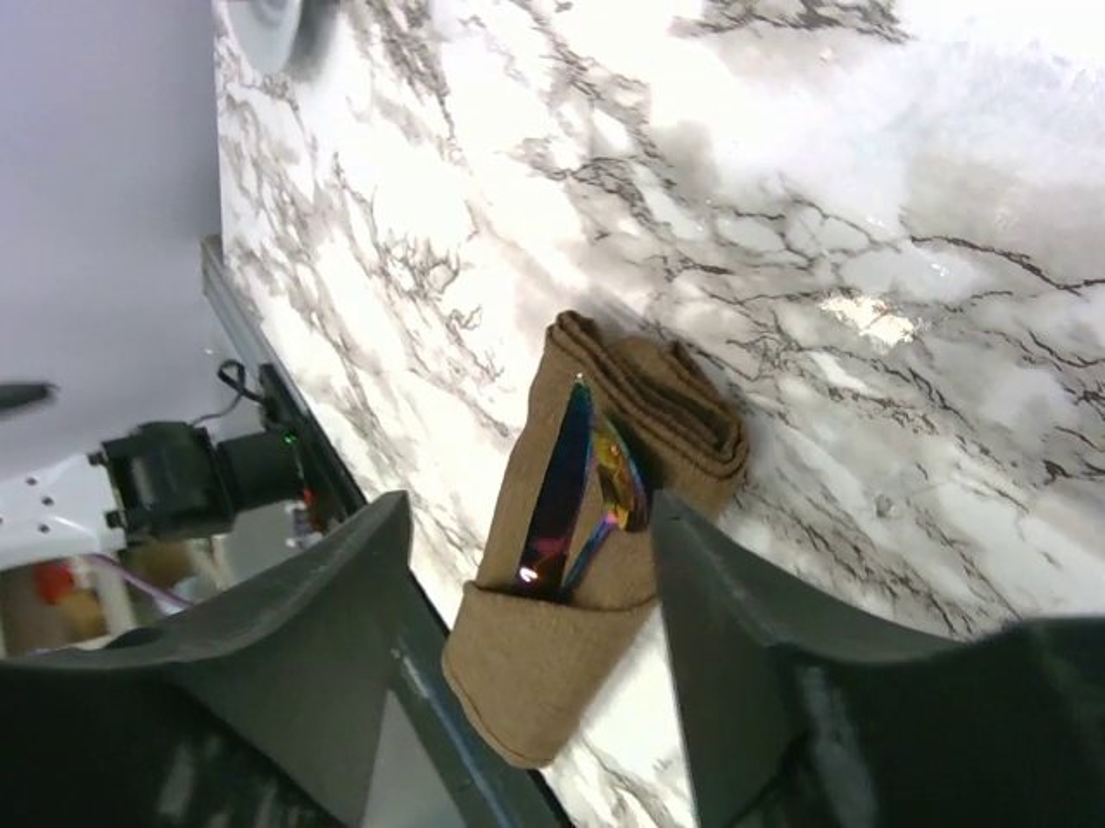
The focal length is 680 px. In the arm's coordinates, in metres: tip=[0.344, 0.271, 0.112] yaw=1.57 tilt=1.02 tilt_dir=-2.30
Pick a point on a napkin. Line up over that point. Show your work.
Napkin: at (527, 663)
Spot straight below the gripper: (779, 426)
Error right in the picture ≈ -0.105 m
Error up in the picture ≈ -0.130 m
Picture right, in the arm's axes = (cos(yaw), sin(yaw)) = (cos(1.57), sin(1.57)) = (0.001, 1.000)
Picture up, in the arm's axes = (-sin(yaw), cos(yaw)) = (-1.000, 0.001)
Move = error right × picture right + error up × picture up = -0.105 × (0.001, 1.000) + (-0.130) × (-1.000, 0.001) = (0.130, -0.105) m
Target = tip + move = (0.344, 0.271) + (0.130, -0.105) = (0.474, 0.166) m
Distance to move = √(0.130² + (-0.105)²) = 0.167 m
Lined up before moving (within 0.02 m)? 0.167 ≥ 0.02, so no
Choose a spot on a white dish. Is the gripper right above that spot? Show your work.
White dish: at (266, 38)
Spot straight below the gripper: (779, 426)
Error right in the picture ≈ -0.352 m
Error up in the picture ≈ 0.176 m
Picture right, in the arm's axes = (cos(yaw), sin(yaw)) = (cos(1.57), sin(1.57)) = (0.001, 1.000)
Picture up, in the arm's axes = (-sin(yaw), cos(yaw)) = (-1.000, 0.001)
Move = error right × picture right + error up × picture up = -0.352 × (0.001, 1.000) + 0.176 × (-1.000, 0.001) = (-0.176, -0.352) m
Target = tip + move = (0.344, 0.271) + (-0.176, -0.352) = (0.168, -0.081) m
Distance to move = √((-0.176)² + (-0.352)²) = 0.394 m
Lined up (within 0.02 m)? 0.394 ≥ 0.02, so no
